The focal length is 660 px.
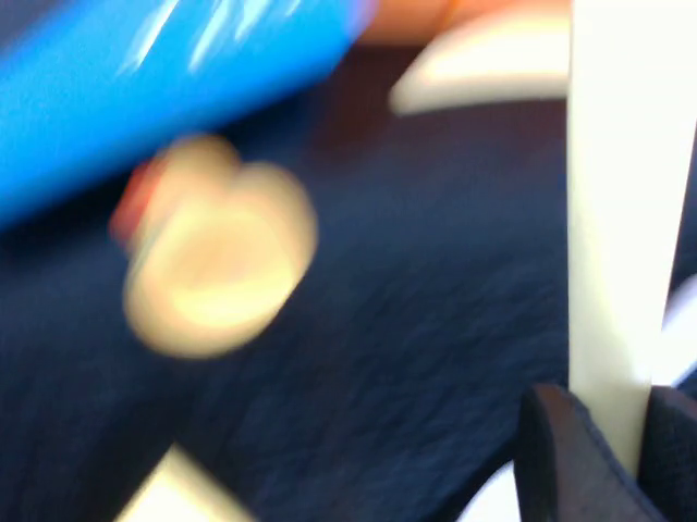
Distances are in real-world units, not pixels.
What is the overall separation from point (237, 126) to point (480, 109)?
102 mm

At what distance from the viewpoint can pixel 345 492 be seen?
0.728 ft

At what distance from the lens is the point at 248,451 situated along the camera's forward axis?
21.8 cm

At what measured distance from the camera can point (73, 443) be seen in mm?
204

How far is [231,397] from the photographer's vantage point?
0.22 meters

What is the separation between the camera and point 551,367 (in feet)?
0.83

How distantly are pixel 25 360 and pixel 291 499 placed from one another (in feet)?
0.31

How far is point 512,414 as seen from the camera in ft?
0.80

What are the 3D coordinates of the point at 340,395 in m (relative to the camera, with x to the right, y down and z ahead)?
(-0.001, 0.044, 0.230)

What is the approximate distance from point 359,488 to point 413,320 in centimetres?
6.2

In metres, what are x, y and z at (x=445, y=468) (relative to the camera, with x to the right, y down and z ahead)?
(0.036, 0.070, 0.233)

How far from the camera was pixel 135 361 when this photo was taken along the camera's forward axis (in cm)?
21.5

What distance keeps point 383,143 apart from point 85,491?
161mm

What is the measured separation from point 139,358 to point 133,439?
26 mm

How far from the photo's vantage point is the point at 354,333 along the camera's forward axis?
0.776 feet

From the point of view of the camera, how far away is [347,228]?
0.24m

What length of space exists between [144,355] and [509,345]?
132mm

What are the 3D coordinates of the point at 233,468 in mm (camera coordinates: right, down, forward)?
(-36, 65, 215)
